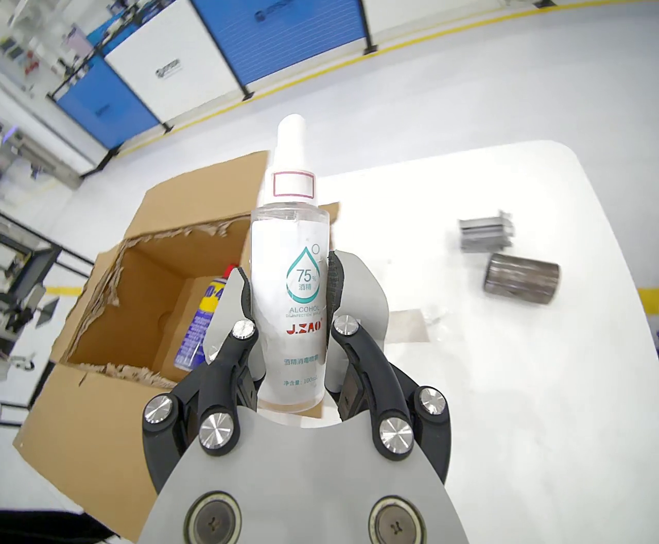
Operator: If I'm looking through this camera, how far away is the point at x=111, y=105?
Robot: 313.5 centimeters
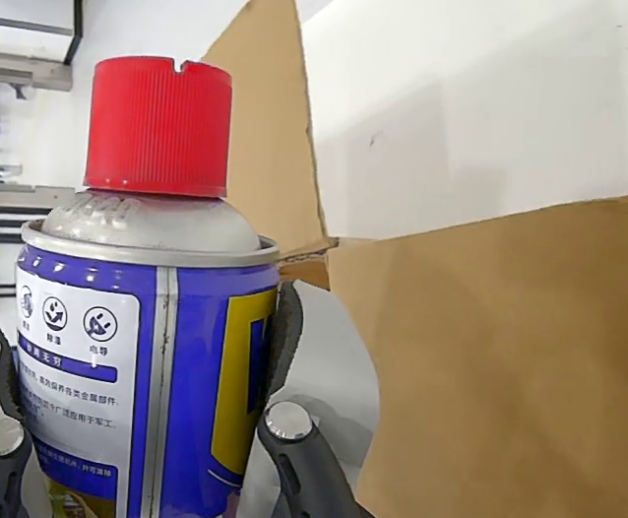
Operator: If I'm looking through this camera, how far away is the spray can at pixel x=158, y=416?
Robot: 8.7 centimeters
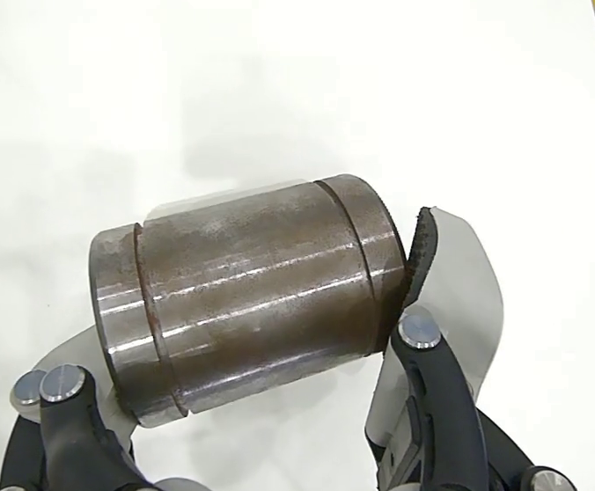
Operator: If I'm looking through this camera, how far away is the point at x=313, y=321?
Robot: 10.2 centimeters
